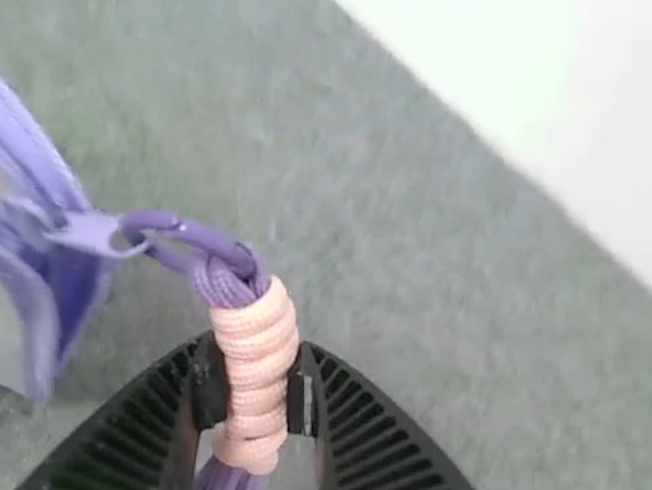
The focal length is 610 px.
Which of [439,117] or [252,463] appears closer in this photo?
[252,463]

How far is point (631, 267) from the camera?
494 mm

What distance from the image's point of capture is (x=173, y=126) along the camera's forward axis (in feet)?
1.27

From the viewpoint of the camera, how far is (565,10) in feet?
1.34

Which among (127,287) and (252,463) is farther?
(127,287)

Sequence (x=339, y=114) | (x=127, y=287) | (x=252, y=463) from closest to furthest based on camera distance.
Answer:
(x=252, y=463) < (x=127, y=287) < (x=339, y=114)

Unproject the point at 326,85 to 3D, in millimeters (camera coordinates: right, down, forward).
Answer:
(0, -119, 452)

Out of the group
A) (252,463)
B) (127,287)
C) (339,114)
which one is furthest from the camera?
(339,114)

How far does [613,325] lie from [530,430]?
0.12 metres

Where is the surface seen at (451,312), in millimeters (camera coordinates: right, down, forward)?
(83, 45, 412)

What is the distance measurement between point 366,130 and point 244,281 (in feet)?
1.10

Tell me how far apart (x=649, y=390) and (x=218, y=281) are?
426 mm

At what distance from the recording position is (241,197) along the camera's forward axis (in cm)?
38.4

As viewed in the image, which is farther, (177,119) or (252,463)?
(177,119)

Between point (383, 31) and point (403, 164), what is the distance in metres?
0.11

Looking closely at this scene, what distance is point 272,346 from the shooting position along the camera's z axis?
0.13m

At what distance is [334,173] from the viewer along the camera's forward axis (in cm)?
42.3

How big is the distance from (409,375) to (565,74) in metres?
0.24

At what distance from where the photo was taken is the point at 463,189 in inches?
18.33

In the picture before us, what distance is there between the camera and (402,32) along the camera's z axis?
1.533 feet

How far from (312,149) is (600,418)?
0.874 ft

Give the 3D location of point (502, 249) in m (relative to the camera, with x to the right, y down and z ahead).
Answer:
(0.128, 0.003, 0.455)

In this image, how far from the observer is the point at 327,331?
14.44 inches
